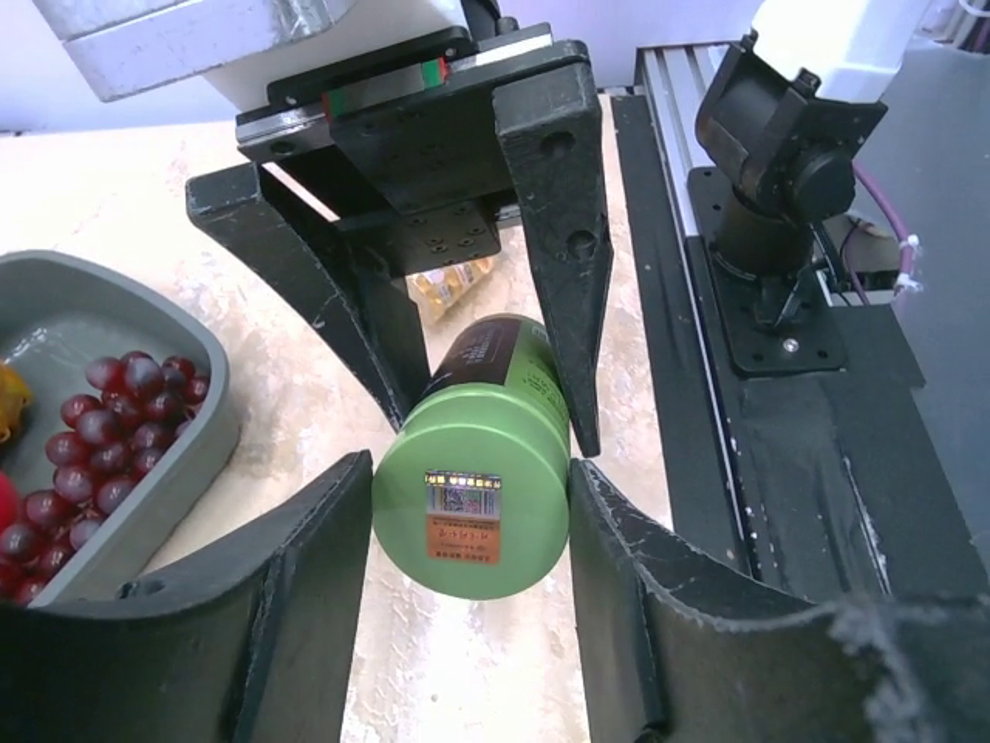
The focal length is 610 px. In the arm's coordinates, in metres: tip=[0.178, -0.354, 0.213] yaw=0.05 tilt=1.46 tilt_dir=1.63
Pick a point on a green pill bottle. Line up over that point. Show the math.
Green pill bottle: pixel (469, 488)
Spot straight below the gripper: (471, 476)
Error right in the picture ≈ 0.000 m
Error up in the picture ≈ -0.005 m
Picture right, in the arm's axes = (cos(yaw), sin(yaw)) = (cos(0.05), sin(0.05)) = (0.999, 0.050)
Picture up, in the arm's axes = (-sin(yaw), cos(yaw)) = (-0.050, 0.999)
Move = error right · picture right + error up · picture up = 0.000 · (0.999, 0.050) + (-0.005) · (-0.050, 0.999) = (0.000, -0.005) m
Goal = tip + move = (0.178, -0.354) + (0.000, -0.005) = (0.178, -0.359) m
Distance to move = √(0.000² + (-0.005)²) = 0.005 m
Already lined up (within 0.02 m)? 0.005 < 0.02, so yes
